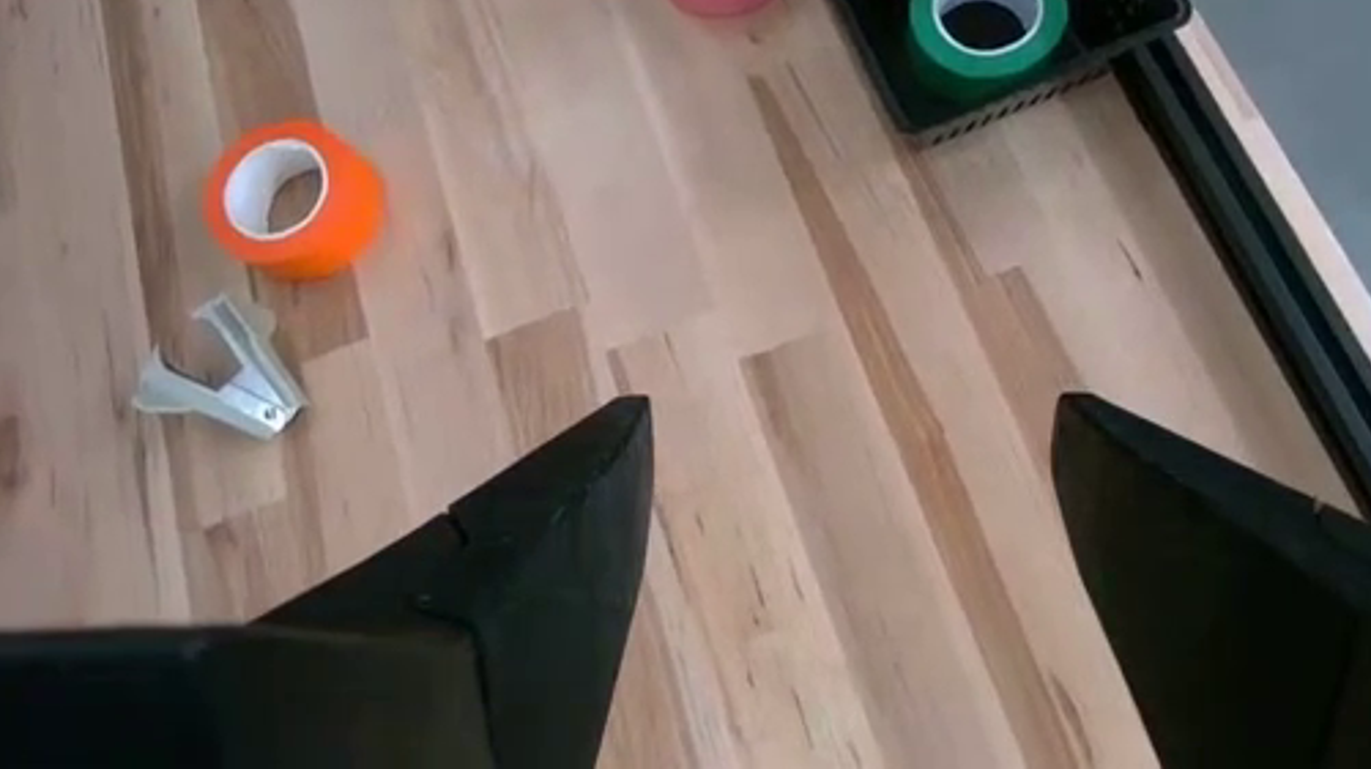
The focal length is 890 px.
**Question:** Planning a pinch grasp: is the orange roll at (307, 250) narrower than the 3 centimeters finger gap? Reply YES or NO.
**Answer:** NO.

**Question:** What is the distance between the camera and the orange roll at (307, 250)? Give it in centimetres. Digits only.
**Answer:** 34.2

